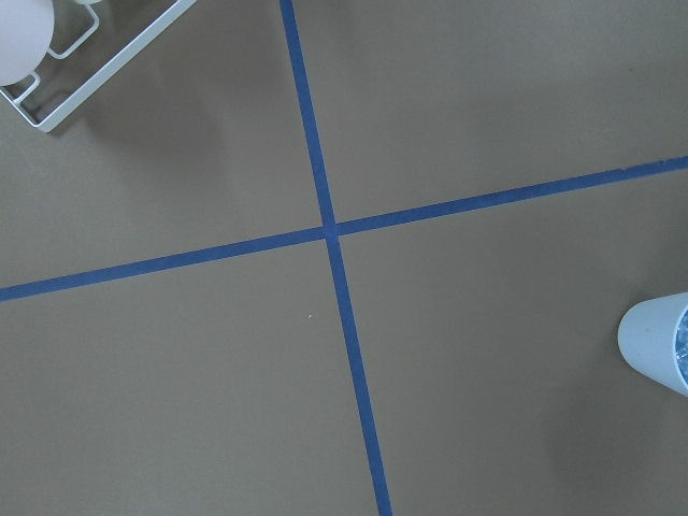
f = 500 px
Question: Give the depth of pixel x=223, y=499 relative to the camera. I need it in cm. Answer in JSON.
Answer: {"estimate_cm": 37.8}

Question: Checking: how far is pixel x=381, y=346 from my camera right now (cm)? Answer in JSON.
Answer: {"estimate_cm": 38.3}

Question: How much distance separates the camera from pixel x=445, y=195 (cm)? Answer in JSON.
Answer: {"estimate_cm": 38.9}

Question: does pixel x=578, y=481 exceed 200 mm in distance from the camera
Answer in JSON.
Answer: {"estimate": true}

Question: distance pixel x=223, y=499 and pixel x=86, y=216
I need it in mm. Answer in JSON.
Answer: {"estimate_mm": 242}

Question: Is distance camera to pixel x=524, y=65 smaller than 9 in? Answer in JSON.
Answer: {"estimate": false}

